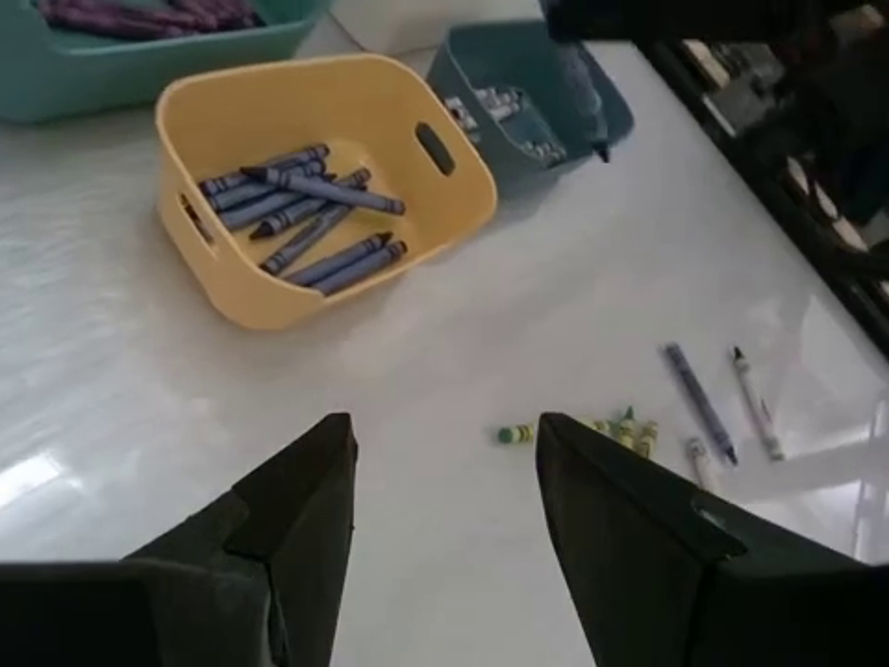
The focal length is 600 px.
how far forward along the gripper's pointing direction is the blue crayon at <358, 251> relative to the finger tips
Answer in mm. 215 millimeters.
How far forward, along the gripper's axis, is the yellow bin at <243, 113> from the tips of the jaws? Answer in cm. 20 centimeters.
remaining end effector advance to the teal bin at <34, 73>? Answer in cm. 15 centimeters.
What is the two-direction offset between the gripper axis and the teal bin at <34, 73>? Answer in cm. Left: 15 centimeters, up: 7 centimeters.
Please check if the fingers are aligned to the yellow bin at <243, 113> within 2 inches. No.
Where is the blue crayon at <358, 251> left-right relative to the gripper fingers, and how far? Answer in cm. Left: 3 centimeters.
